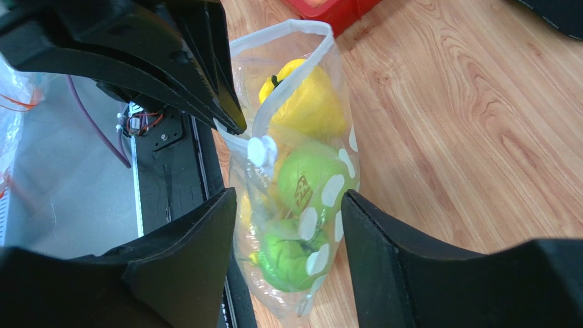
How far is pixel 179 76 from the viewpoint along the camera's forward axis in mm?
139

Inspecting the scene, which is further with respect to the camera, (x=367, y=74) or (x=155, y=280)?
(x=367, y=74)

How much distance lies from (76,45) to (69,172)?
2.043 feet

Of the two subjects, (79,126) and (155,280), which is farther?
(79,126)

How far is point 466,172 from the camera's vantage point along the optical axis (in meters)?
0.336

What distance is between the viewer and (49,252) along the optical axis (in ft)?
1.775

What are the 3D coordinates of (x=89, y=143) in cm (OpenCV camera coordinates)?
(-40.9, -4.1, 60.0)

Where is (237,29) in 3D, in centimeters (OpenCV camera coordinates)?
(-9.5, -25.1, 55.0)

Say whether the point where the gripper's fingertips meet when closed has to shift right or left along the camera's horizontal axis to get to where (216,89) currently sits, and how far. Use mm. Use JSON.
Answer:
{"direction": "left", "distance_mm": 39}

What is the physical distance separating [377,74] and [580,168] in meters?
0.247

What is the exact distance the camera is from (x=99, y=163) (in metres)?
0.568

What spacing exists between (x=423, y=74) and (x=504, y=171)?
0.158 m

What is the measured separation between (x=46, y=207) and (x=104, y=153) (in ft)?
0.552

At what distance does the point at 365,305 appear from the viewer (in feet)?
0.321

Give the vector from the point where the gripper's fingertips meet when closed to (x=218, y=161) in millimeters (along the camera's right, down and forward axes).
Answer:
(-109, -20, 317)

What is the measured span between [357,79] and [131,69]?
35.4 centimetres

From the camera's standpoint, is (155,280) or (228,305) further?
(228,305)

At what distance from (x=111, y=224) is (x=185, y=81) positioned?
46.4cm

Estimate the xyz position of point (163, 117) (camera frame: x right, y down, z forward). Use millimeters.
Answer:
(-227, -83, 533)

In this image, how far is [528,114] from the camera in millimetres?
332

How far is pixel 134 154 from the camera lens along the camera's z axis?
0.536m

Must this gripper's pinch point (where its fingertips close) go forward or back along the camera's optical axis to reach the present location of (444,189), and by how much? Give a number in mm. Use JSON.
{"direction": "forward", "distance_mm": 189}

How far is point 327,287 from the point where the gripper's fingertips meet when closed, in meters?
0.245

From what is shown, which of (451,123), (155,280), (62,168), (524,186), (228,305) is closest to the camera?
(155,280)

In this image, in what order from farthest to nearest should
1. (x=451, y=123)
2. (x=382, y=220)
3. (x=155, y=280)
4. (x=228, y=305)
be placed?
(x=228, y=305) → (x=451, y=123) → (x=382, y=220) → (x=155, y=280)

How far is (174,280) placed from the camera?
7.0cm

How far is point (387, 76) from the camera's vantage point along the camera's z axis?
0.410m
